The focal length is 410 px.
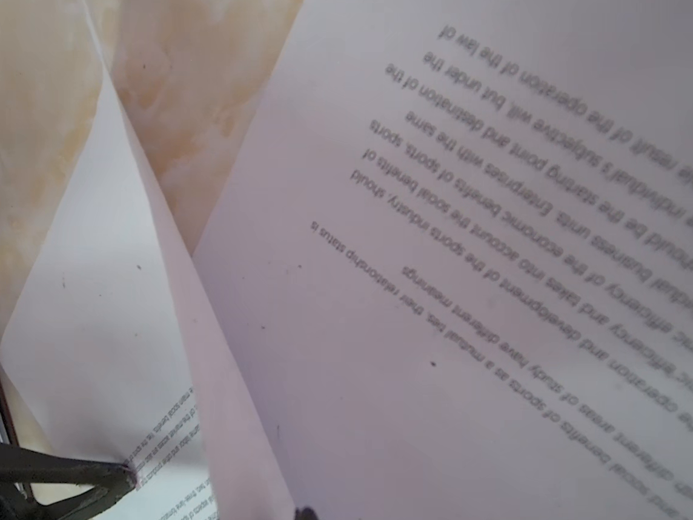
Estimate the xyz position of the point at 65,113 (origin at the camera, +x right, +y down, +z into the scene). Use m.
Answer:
(-0.121, -0.059, 0.159)

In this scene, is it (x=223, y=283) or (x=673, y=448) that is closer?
(x=673, y=448)

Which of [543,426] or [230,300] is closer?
[543,426]

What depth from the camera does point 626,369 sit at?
0.12 m

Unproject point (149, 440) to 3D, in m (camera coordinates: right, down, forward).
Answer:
(-0.093, 0.080, 0.172)

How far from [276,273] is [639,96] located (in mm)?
100

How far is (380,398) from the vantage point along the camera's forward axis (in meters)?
0.14

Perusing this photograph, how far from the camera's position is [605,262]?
0.11 m

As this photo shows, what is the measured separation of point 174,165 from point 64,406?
145 mm

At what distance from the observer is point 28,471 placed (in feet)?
0.52

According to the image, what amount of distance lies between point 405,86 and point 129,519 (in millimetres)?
225

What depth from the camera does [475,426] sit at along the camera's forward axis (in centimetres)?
12.7

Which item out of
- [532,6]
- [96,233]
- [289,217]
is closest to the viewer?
[532,6]

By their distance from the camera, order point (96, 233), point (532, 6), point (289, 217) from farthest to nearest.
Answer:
point (96, 233), point (289, 217), point (532, 6)

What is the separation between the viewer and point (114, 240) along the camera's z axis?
0.527ft

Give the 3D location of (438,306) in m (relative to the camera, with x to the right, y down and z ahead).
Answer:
(0.025, 0.013, 0.126)

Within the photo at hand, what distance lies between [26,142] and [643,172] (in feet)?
0.74

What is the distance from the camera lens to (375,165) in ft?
0.41

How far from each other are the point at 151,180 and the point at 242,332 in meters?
0.07

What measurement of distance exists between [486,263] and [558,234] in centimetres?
1.7

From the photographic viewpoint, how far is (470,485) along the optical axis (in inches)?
5.12

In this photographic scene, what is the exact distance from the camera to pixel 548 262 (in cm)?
11.6

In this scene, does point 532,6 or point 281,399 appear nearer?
point 532,6
